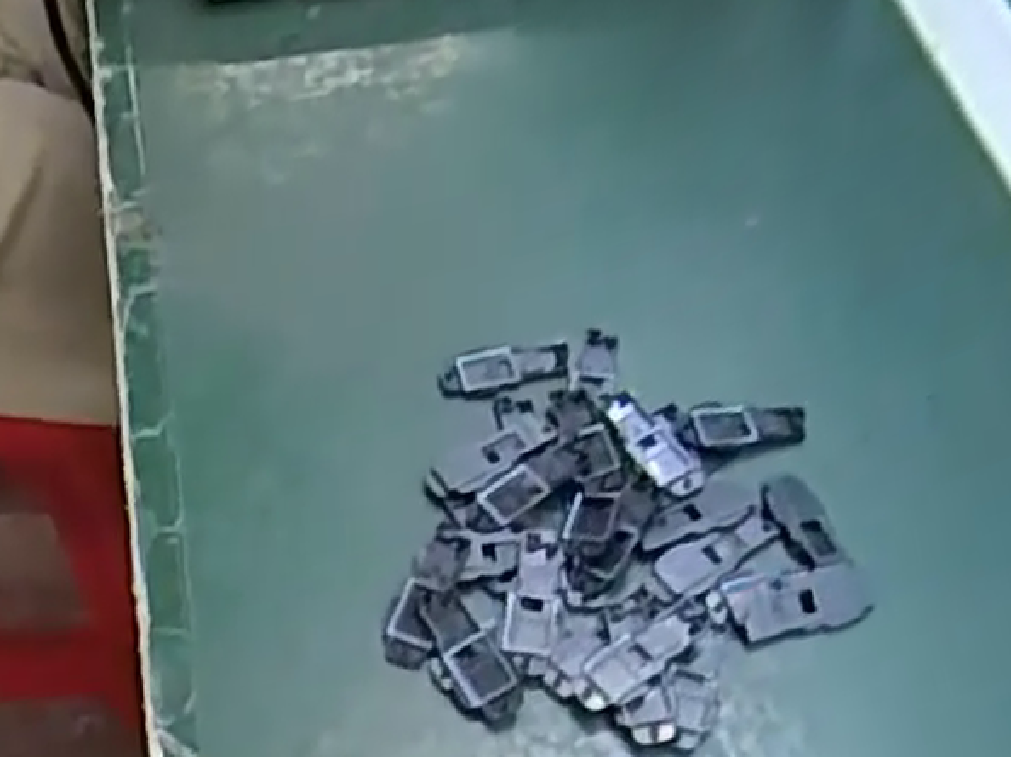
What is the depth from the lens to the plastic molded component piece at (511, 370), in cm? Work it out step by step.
Edge pixels: (438, 382), (568, 353)
Real size across the view: about 4.1 cm
Size in pixels = sqrt((568 - 438)^2 + (382 - 353)^2) = 133 px
Focal length: about 1370 px
Distance from the camera = focal length * real size / size in pixels = 1370 * 4.1 / 133 = 42.2 cm
